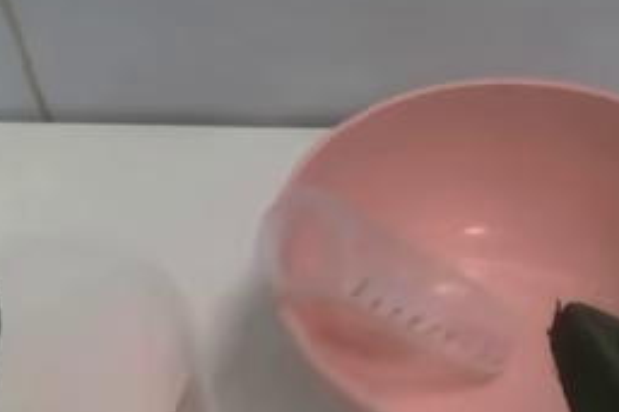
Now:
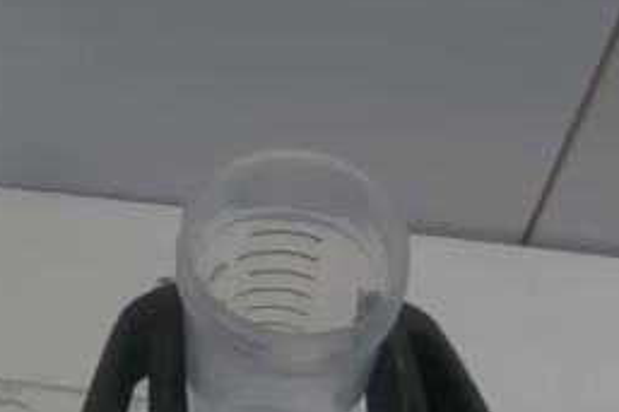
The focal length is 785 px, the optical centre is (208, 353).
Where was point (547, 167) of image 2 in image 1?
[6, 41]
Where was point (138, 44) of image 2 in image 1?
out of view
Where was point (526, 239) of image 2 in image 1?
[41, 114]
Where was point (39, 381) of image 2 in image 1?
out of view
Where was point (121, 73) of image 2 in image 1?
out of view
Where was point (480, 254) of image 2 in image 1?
out of view
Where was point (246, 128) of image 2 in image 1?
out of view
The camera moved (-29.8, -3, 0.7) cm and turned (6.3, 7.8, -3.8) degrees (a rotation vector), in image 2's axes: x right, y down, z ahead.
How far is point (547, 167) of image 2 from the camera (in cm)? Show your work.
Same point in image 1: (6, 41)
Lens distortion: small
With the camera's turn undone = (6, 41) rotated by (-6.3, -7.8, 3.8) degrees = (-84, 110)
Disparity in x = -84 − 547 = -631 px
Pixels from centre = -84 − 208 = -292 px
Depth = (focal length × move right − pixels from centre × move ahead) ÷ disparity = (785 × (-29.8) − (-292) × 0.7) ÷ (-631) = (-23393 − (-204.4)) ÷ (-631) = -23188.6 ÷ (-631) = 36.7 cm
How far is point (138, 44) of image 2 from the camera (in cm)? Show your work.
Same point in image 1: out of view, so can't triangulate
Depth ≈ 34.7 cm
